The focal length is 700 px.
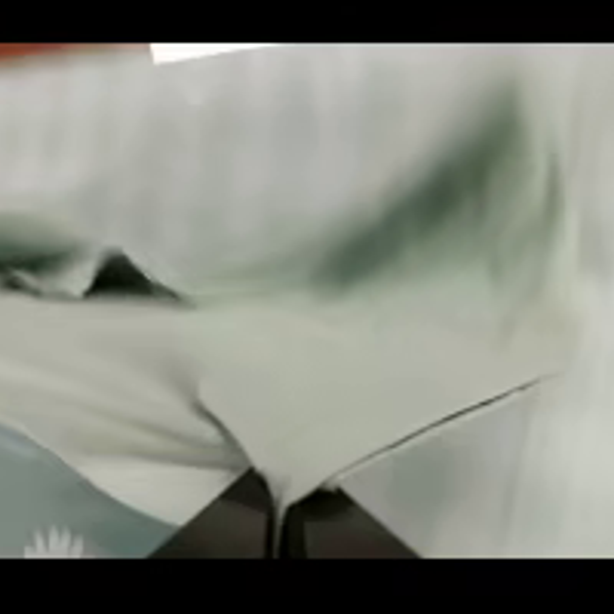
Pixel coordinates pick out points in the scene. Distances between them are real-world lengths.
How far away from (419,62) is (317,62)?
0.076 meters

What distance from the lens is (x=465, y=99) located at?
1.597 ft

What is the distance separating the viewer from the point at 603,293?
1.462ft

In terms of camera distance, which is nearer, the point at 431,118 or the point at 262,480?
the point at 262,480

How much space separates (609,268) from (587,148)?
0.260 feet

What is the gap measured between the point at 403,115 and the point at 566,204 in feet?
0.409

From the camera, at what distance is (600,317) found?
44.4 cm

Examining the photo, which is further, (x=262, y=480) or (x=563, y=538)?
(x=563, y=538)

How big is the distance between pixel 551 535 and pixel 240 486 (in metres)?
0.335

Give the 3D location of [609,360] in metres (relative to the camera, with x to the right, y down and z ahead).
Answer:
(0.184, 0.033, 0.439)

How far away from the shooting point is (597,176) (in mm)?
459

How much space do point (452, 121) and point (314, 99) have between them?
10.3 cm

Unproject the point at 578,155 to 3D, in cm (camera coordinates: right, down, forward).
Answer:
(17.3, -9.7, 46.5)

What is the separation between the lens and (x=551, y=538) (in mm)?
439

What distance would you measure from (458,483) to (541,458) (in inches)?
2.16

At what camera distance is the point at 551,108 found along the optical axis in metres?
0.472

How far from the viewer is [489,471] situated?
0.461 meters

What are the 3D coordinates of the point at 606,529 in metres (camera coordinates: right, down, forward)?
(0.179, 0.134, 0.426)

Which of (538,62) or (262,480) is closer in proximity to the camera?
(262,480)

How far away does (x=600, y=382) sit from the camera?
440 millimetres

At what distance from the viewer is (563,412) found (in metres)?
0.447
